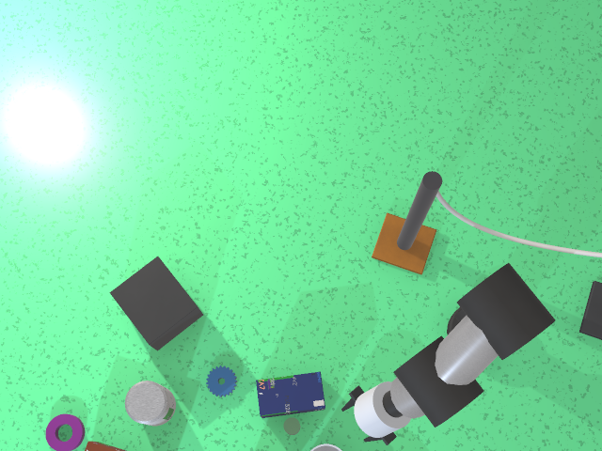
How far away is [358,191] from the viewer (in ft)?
5.548

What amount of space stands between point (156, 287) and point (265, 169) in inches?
13.17

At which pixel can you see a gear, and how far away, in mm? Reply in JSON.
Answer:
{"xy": [215, 379], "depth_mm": 1579}

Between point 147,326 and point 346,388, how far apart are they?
38.8 centimetres

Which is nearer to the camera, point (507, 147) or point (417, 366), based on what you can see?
point (417, 366)

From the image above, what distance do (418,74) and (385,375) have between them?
0.623 metres

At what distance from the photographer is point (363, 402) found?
1.260 meters

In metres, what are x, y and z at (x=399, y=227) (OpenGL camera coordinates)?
(0.192, -0.005, -1.655)

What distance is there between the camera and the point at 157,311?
1538 mm

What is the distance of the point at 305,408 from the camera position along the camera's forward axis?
1.502 metres

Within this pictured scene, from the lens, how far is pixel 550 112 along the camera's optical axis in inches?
68.23

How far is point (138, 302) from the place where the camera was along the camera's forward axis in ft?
5.062

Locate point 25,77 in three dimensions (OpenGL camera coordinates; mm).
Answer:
(-572, 308, -1762)

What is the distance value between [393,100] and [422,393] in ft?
2.544

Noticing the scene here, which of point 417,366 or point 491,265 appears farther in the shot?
point 491,265

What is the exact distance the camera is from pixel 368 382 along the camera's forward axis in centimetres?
159.0

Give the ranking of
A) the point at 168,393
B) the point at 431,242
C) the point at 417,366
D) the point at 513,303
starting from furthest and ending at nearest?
the point at 431,242 → the point at 168,393 → the point at 417,366 → the point at 513,303

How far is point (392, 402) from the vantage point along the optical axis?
1.221 meters
